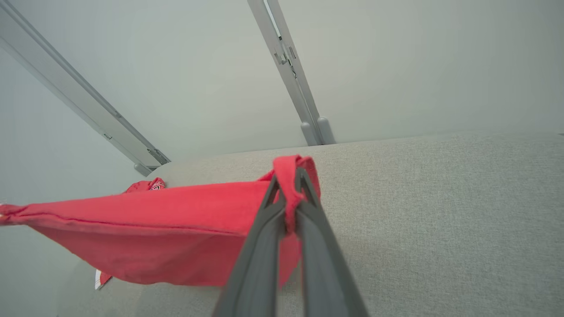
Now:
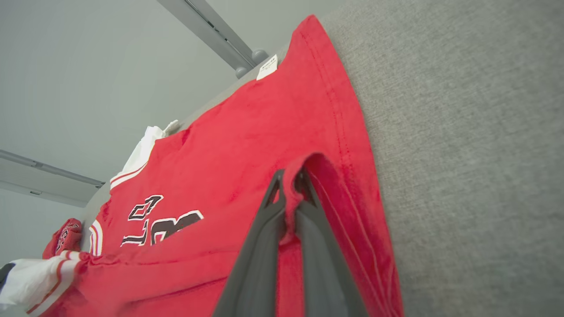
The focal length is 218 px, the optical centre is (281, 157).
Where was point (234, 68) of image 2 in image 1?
[301, 118]
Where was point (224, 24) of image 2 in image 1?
[309, 96]
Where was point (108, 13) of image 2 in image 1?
[239, 61]
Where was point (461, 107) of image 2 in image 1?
[408, 229]
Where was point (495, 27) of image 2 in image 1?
[435, 205]
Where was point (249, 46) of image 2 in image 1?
[318, 113]
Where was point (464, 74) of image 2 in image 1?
[415, 217]
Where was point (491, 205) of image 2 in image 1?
[401, 263]
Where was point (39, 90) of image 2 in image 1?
[160, 79]
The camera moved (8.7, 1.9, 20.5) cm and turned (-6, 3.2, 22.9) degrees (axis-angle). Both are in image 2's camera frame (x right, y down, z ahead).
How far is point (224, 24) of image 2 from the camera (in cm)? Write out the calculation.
Same point in image 1: (309, 96)
Lens distortion: small
Corrected for the turn = (309, 96) rotated by (6, -3.2, -22.9) degrees = (266, 67)
Disparity in y = 67 − 24 = 43 px
Pixels from centre = 67 − 157 = -90 px
Depth = (focal length × move down − pixels from centre × move ahead) ÷ disparity = (218 × 1.9 − (-90) × 20.5) ÷ 43 = (414.2 − (-1845)) ÷ 43 = 2259.2 ÷ 43 = 52.5 cm
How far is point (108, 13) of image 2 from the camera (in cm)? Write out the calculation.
Same point in image 1: (239, 61)
Lens distortion: too large to triangulate
Estimated depth ≈ 47.2 cm
